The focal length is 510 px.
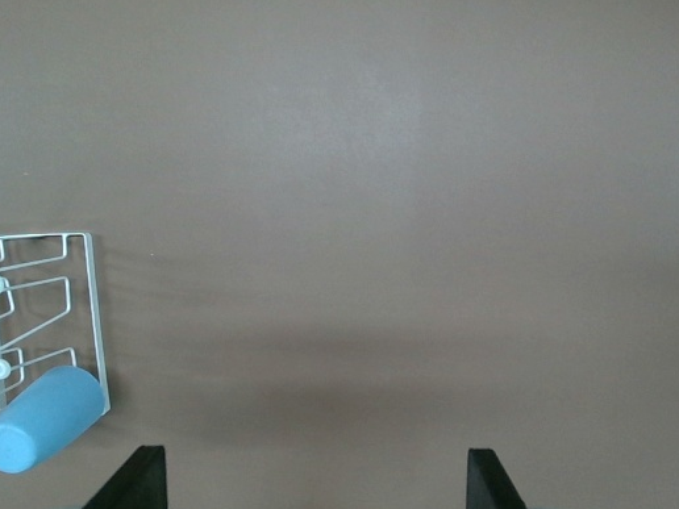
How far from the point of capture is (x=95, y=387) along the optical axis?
605 millimetres

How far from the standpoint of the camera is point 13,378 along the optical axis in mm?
635

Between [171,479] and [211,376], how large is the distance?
5.82 inches

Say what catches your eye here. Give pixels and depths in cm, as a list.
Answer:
- cup (42, 420): 50.7 cm

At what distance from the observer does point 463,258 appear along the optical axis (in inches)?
24.03

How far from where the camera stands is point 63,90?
0.60 meters

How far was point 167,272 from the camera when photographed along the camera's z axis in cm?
62.2

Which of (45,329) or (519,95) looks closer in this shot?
(519,95)

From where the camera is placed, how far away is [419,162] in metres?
0.60

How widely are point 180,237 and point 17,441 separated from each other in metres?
0.27

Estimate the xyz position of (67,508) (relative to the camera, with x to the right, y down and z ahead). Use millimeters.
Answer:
(-351, 328, 654)

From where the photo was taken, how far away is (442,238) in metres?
0.61

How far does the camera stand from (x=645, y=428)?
624 mm

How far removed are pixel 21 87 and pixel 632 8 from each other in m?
0.71

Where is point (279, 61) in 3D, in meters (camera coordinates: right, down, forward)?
(-0.069, -0.223, 0.594)

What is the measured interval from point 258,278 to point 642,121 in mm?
490
